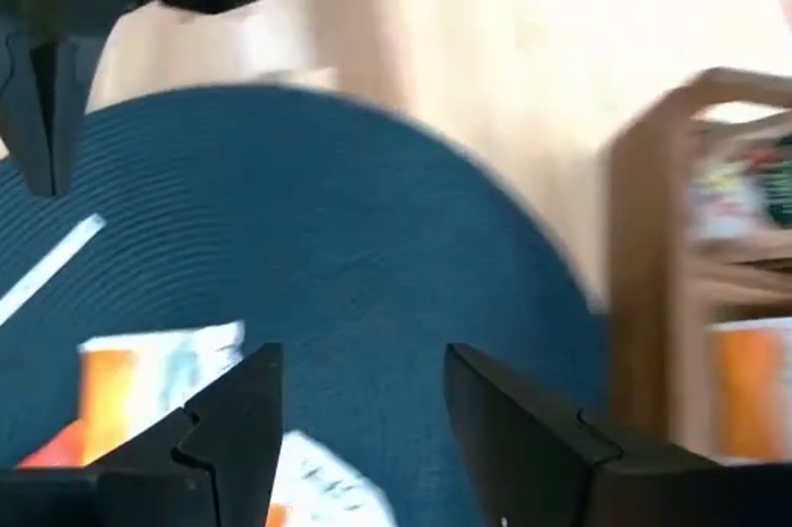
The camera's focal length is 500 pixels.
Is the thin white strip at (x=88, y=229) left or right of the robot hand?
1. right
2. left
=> 2
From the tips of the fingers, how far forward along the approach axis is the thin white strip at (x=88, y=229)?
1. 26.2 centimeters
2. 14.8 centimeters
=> 2
